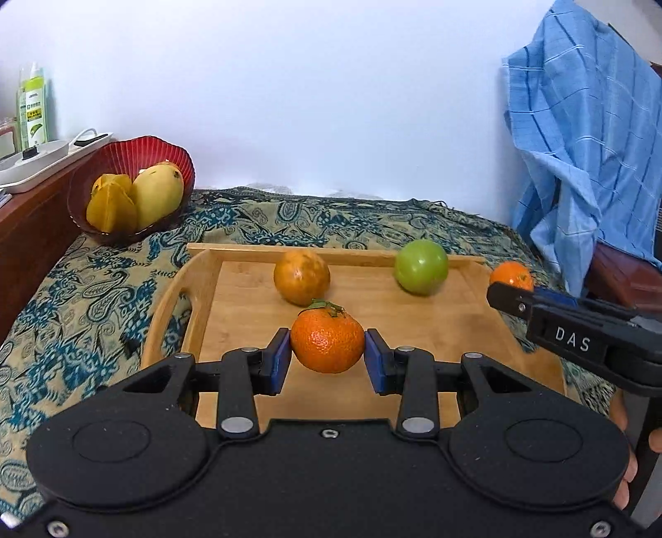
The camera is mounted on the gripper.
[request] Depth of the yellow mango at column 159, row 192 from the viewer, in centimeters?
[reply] 36.5
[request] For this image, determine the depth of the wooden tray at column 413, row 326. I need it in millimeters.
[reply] 293
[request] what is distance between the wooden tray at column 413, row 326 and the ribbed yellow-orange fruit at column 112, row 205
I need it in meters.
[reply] 0.383
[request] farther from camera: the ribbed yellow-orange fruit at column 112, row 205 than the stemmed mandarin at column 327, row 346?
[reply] Yes.
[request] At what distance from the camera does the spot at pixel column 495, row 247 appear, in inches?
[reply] 19.6
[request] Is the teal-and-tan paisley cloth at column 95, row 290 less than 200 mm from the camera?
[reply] No.
